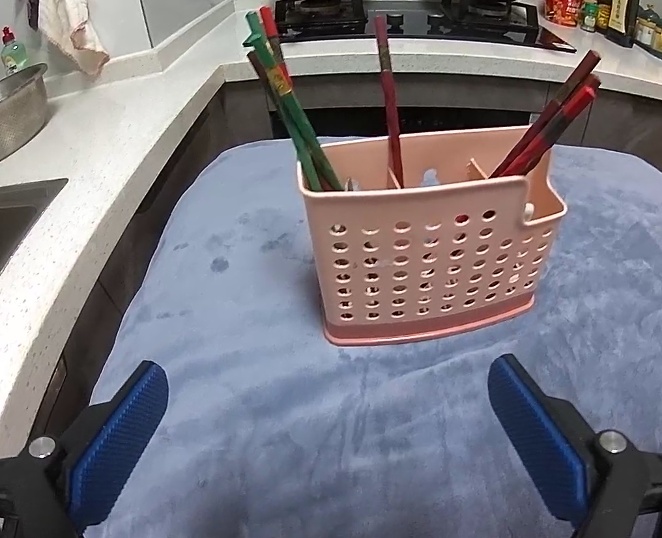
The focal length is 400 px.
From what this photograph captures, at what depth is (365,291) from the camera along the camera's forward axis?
0.917 feet

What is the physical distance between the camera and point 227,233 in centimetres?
42.4

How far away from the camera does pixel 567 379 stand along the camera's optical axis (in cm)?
26.9

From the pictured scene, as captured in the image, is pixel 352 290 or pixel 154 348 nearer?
pixel 352 290

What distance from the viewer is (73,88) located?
0.72m

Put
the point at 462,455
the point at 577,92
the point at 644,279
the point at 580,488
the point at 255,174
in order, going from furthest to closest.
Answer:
the point at 255,174 > the point at 644,279 > the point at 462,455 > the point at 577,92 > the point at 580,488

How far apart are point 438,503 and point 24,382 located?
33.7 centimetres

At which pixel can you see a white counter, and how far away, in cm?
(77,184), 43.9 cm

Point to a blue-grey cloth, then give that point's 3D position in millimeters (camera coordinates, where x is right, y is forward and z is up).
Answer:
(324,471), at (-4, 247, -138)

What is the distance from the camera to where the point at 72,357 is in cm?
33.0

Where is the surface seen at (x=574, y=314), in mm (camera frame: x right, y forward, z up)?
(215, 306, -44)

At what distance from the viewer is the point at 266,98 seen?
76.7 cm

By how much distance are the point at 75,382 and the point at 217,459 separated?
0.19 metres

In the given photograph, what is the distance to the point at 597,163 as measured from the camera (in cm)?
47.2

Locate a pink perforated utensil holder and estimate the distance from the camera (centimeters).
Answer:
(428, 264), 26.0 centimeters

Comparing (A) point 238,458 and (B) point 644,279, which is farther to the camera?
(B) point 644,279

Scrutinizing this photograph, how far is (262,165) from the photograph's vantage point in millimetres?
524

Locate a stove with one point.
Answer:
(408, 15)

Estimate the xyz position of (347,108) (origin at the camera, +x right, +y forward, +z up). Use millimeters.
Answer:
(35, 773, 328)

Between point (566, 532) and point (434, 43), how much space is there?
0.82m

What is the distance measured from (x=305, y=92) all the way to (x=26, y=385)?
2.304ft
